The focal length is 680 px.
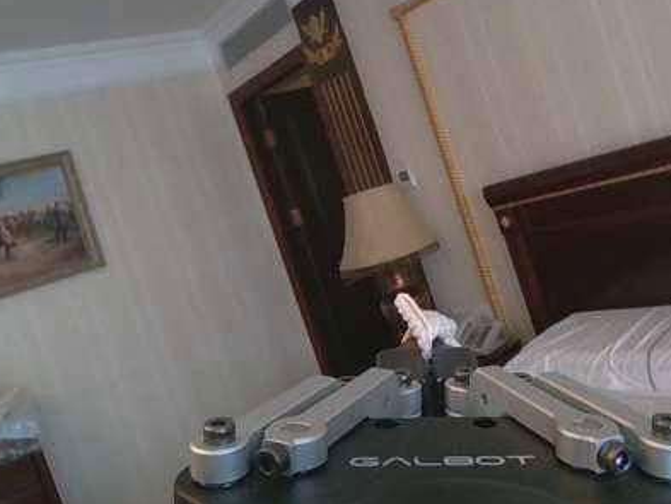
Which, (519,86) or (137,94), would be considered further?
(137,94)

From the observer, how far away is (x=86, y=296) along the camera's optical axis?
339.6 centimetres

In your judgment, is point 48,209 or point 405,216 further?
point 48,209

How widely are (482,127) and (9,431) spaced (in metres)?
2.153

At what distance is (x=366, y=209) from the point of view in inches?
107.95

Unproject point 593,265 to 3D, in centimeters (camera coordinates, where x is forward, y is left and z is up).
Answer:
(228.3, -89.6, -4.8)

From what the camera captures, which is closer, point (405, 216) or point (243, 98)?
point (405, 216)

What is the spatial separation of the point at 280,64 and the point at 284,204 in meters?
0.855

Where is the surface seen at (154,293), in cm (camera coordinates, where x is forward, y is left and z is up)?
(358.4, 93.0, -20.8)

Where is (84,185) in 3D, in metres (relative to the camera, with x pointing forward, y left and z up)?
(3.444, 1.249, 0.337)

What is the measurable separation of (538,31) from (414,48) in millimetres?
600

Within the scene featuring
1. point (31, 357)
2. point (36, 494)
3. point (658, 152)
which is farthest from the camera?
point (31, 357)

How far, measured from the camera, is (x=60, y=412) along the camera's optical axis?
3.280m

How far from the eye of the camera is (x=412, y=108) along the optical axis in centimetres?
278.5

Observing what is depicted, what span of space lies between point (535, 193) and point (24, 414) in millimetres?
2161

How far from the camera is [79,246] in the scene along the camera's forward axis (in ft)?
11.147

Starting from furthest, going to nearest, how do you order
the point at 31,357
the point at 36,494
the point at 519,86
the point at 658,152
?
the point at 31,357, the point at 36,494, the point at 519,86, the point at 658,152

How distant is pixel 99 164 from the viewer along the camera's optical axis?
349.9cm

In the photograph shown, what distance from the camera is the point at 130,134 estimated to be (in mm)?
3604

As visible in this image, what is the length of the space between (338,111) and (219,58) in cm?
108.8

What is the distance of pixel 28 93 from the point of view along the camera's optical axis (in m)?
3.345

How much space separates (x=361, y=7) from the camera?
9.306ft

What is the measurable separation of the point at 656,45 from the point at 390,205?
1.174m
